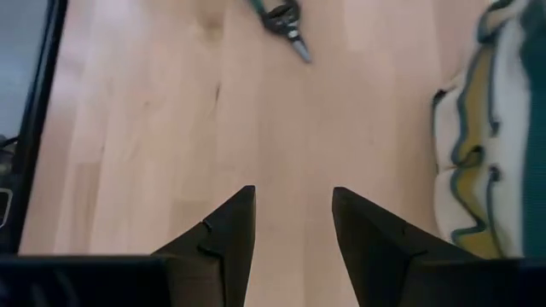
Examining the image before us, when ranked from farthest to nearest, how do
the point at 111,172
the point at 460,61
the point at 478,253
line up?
the point at 111,172 → the point at 460,61 → the point at 478,253

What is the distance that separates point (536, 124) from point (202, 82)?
0.292 m

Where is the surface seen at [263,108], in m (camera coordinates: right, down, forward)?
(-0.010, -0.049, 0.304)

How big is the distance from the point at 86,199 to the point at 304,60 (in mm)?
296

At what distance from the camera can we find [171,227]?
294 millimetres

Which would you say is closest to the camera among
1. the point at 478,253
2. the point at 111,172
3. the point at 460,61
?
the point at 478,253

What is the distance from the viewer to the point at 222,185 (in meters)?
0.294

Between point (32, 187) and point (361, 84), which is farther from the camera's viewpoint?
point (32, 187)

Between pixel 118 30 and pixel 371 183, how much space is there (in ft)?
1.207

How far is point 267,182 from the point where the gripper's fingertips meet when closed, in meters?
0.178

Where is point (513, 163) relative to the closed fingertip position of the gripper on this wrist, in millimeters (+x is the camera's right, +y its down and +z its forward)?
(113, -13, 31)

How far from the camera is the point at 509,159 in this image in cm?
14.2

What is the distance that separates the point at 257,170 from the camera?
0.291m

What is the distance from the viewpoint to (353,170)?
0.901 feet

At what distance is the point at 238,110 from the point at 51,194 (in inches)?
9.70

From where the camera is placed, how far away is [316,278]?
0.259 m

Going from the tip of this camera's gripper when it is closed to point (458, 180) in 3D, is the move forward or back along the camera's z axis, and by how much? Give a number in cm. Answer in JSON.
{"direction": "forward", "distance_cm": 6.0}

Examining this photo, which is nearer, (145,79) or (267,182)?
(267,182)

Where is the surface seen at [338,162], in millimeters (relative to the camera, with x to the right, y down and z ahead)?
(67, 9, 279)

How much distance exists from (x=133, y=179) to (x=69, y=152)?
0.098m

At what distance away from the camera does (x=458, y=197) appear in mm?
169

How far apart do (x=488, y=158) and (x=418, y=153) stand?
0.116 m

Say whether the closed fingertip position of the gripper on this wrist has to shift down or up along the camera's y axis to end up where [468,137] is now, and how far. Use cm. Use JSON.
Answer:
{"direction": "up", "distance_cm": 2.8}

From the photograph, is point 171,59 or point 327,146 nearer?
point 327,146

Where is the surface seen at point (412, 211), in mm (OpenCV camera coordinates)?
(132, 54, 258)

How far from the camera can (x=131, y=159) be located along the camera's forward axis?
0.319m

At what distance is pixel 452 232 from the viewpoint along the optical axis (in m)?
0.175
